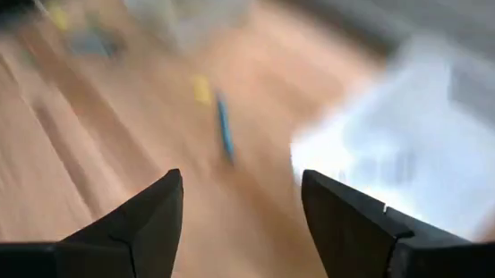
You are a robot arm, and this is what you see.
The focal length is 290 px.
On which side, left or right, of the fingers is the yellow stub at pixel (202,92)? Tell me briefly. Looks like left.
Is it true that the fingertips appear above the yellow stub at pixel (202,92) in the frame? No.
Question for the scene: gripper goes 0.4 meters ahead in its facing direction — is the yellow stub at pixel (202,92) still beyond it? no
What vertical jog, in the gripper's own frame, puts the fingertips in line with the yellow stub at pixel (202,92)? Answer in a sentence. The gripper should go 0.031 meters down.
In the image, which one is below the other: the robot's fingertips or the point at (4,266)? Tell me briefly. In the image, the point at (4,266) is below the robot's fingertips.
